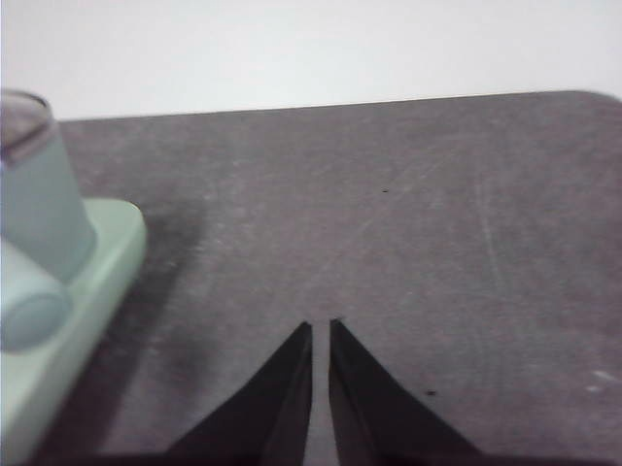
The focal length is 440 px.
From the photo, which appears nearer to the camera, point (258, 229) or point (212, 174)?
point (258, 229)

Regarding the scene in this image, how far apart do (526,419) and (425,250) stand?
155 millimetres

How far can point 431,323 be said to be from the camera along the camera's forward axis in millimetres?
297

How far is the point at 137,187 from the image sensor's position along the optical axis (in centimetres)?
48.4

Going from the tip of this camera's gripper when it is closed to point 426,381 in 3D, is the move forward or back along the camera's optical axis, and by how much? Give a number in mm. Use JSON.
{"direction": "forward", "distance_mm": 137}

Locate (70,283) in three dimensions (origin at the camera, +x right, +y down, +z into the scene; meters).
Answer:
(-0.148, 0.031, 0.262)

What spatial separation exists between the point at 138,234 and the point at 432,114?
47.0 centimetres

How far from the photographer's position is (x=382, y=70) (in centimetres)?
66.7

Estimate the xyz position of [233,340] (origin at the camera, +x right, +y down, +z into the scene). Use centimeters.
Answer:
(-5.7, 7.3, 29.3)

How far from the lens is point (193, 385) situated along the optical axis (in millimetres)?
264

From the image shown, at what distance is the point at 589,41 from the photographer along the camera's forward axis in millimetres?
646

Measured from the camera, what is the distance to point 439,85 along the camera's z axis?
0.681 meters

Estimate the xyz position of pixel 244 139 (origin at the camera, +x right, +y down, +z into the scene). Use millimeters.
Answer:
(-100, -125, 590)

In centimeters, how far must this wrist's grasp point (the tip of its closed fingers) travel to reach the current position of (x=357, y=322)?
18.3

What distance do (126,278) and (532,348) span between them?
269 mm

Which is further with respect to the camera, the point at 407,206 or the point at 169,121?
the point at 169,121

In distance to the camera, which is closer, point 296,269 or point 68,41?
point 296,269

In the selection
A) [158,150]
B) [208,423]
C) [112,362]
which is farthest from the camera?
[158,150]

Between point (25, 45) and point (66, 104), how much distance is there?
95mm

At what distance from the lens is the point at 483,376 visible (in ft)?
0.856

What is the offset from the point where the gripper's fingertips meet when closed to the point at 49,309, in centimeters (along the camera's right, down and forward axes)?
(-10.2, -0.1, 4.1)

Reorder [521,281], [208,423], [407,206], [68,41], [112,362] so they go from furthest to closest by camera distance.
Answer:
[68,41] > [407,206] > [521,281] > [112,362] > [208,423]

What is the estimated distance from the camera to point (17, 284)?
159mm

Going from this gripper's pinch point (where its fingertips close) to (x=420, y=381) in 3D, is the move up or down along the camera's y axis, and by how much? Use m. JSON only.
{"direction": "down", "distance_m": 0.059}

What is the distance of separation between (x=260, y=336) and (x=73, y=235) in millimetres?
132

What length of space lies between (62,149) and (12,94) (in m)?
0.052

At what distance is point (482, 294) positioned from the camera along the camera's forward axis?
319mm
